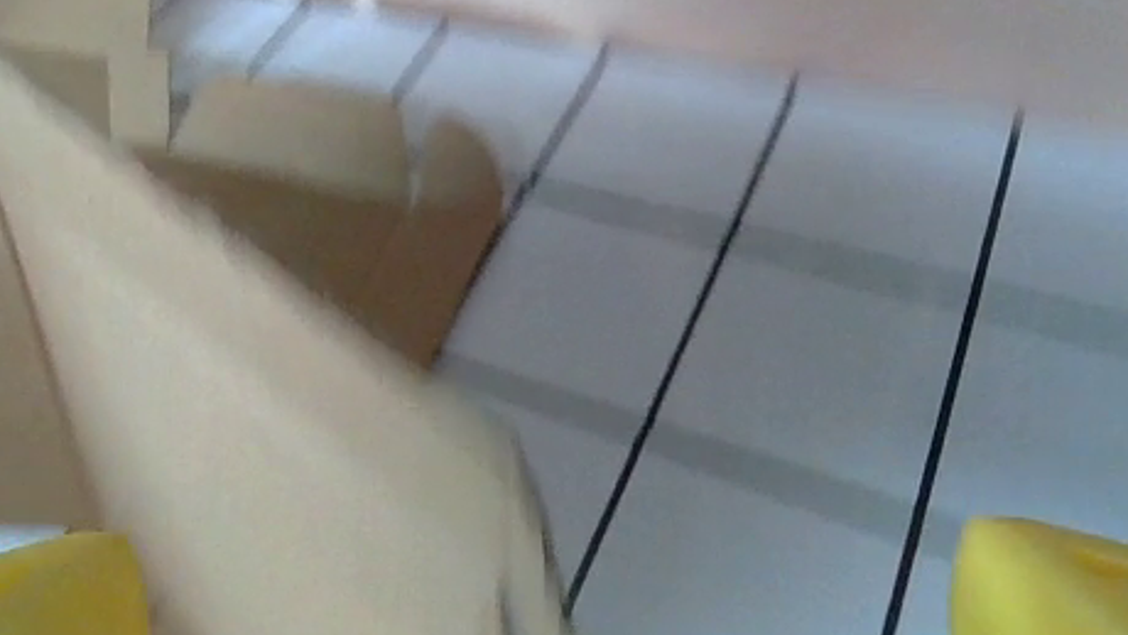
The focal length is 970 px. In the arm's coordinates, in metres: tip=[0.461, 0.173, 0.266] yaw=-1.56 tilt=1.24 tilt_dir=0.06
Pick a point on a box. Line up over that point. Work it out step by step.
Box: at (337, 530)
Spot straight below the gripper: below the image
Error right in the image ≈ -0.050 m
Error up in the image ≈ 0.048 m
Image right, in the arm's axes = (cos(yaw), sin(yaw)) = (cos(-1.56), sin(-1.56)) = (0.011, -1.000)
Image up, in the arm's axes = (-sin(yaw), cos(yaw)) = (1.000, 0.011)
Move = error right × image right + error up × image up = -0.050 × (0.011, -1.000) + 0.048 × (1.000, 0.011) = (0.047, 0.051) m
Goal = tip + move = (0.461, 0.173) + (0.047, 0.051) = (0.508, 0.224) m
Distance to move = √(0.047² + 0.051²) = 0.069 m
Already lined up (within 0.02 m)? 0.069 ≥ 0.02, so no
